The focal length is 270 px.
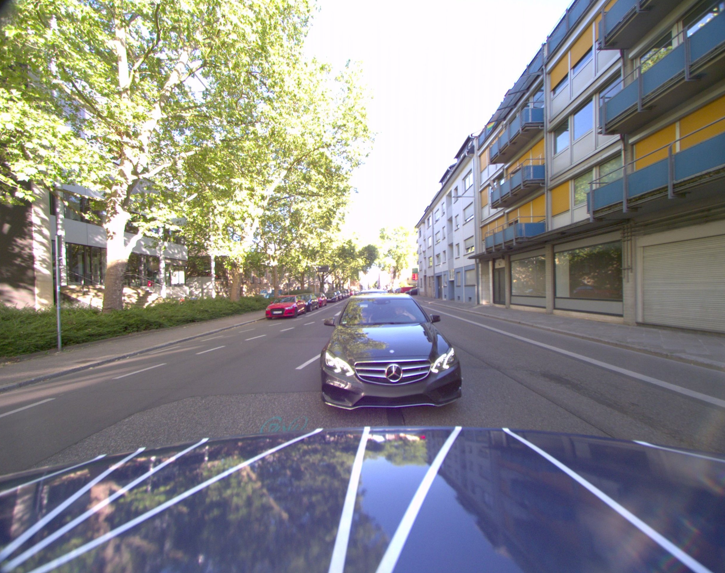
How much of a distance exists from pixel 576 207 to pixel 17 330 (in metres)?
19.1

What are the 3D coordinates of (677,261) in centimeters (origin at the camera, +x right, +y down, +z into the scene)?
(897, -72, 747)

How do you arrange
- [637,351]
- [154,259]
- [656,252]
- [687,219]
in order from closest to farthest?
[637,351] < [687,219] < [656,252] < [154,259]

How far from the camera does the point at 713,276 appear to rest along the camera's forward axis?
667cm

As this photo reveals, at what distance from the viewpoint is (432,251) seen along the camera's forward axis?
37.4 metres

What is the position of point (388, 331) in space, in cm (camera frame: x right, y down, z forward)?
(44, 73, 432)

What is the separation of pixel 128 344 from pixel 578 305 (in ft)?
56.8

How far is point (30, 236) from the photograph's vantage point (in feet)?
45.2

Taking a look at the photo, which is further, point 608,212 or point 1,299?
point 1,299

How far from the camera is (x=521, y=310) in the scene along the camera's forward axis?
1534cm

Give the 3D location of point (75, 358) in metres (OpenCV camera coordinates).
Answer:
(-7.78, 1.98, 7.49)

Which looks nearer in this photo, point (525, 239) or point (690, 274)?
point (690, 274)

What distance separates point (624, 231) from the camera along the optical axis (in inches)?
350

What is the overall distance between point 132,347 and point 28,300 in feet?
32.9

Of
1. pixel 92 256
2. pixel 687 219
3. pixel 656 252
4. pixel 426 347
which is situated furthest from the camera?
pixel 92 256

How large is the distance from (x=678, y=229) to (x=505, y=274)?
33.3 feet

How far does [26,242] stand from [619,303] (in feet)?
85.6

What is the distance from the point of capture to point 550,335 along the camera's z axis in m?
9.31

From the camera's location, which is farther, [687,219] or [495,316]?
[495,316]

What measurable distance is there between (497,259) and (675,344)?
12.4m

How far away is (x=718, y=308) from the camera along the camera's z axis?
6582 millimetres

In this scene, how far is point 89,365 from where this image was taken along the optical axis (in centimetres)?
696

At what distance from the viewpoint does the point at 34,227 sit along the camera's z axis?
14.0 metres
